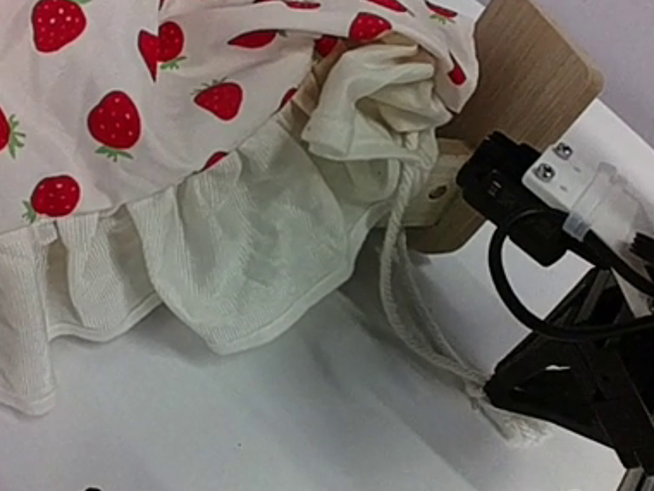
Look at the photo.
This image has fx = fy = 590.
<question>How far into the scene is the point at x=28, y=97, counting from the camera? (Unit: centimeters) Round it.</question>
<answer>14 centimeters</answer>
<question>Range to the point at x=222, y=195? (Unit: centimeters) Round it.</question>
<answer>21 centimeters</answer>
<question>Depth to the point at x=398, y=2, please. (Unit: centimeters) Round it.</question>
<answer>22 centimeters</answer>
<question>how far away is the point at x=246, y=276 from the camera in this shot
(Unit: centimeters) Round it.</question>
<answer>23 centimeters</answer>
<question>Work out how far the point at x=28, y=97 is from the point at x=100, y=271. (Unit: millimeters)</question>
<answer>78 millimeters</answer>
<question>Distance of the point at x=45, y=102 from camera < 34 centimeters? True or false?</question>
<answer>True</answer>
